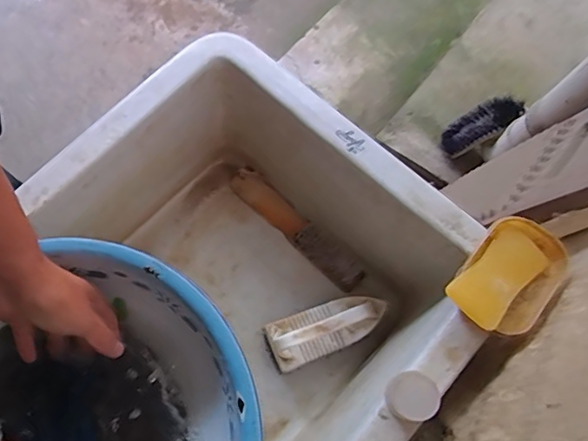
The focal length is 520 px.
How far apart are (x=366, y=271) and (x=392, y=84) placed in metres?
0.723

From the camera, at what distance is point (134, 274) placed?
1.547 ft

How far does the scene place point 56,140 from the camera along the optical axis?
1.295 m

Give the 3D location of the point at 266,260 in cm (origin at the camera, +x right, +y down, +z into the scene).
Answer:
(-3.7, 5.3, 66.7)

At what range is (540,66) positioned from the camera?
3.554 feet

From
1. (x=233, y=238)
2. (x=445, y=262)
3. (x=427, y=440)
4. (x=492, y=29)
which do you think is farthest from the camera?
(x=492, y=29)

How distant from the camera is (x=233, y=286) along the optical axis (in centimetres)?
65.1

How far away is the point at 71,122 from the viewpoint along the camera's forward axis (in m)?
1.304

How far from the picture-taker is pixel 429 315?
535 millimetres

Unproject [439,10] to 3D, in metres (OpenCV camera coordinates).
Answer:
(0.350, -0.513, 1.345)

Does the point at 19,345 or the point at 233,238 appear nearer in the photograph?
the point at 19,345

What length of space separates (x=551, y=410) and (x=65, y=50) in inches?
55.95

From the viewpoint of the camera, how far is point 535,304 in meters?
0.478

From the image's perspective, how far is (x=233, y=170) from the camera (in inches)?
28.18

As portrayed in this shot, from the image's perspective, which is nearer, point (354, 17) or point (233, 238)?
point (233, 238)

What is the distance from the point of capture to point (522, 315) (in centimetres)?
47.4

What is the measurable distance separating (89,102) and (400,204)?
1073 millimetres

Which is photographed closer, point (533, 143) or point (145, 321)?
point (145, 321)

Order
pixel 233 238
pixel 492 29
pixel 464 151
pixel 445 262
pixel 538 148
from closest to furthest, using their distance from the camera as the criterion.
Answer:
pixel 445 262 < pixel 233 238 < pixel 538 148 < pixel 464 151 < pixel 492 29

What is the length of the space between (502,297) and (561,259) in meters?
0.076

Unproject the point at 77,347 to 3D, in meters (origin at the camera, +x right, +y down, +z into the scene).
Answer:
(-0.225, 0.133, 0.509)

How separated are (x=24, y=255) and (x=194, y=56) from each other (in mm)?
273

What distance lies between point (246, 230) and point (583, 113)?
432 millimetres
